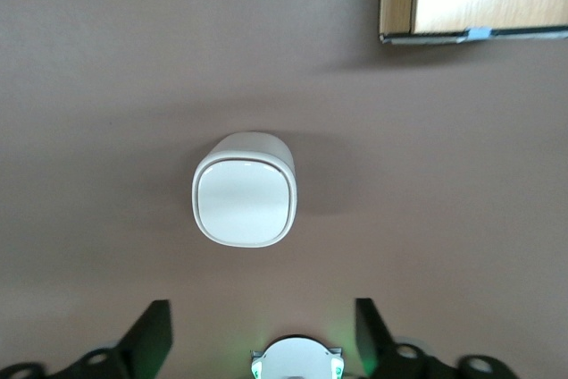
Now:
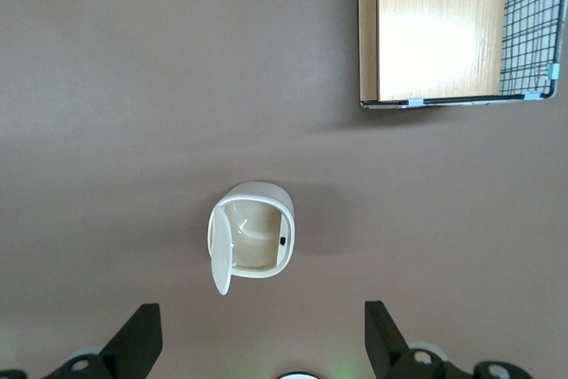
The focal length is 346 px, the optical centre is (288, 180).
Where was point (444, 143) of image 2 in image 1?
[476, 88]
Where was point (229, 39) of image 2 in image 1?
out of view
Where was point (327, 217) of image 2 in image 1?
[332, 174]
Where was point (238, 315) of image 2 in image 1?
[231, 279]
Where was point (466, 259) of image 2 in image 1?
[486, 222]
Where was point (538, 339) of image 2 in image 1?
[550, 302]
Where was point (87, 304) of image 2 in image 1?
[63, 267]
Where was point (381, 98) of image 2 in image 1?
[416, 29]
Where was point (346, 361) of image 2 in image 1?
[347, 324]
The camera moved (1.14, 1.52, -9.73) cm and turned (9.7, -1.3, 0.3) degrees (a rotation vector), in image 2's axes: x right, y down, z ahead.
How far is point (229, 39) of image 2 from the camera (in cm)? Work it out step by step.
Same point in image 1: out of view, so can't triangulate
Estimated depth ~ 59.3 cm
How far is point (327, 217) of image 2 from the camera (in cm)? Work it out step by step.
Same point in image 1: (332, 174)
Lens distortion: small
Without the rotation = (332, 174) rotated by (-9.7, 1.3, -0.3) degrees = (341, 233)
Disparity in y = 233 - 217 = 16 px
Pixels from centre = 233 - 180 = 53 px
Depth = (focal length * move down - pixels from centre * move ahead) / disparity = (346 * 1.52 - 53 * (-9.73)) / 16 = (525.92 - (-515.69)) / 16 = 1041.61 / 16 = 65.1 cm
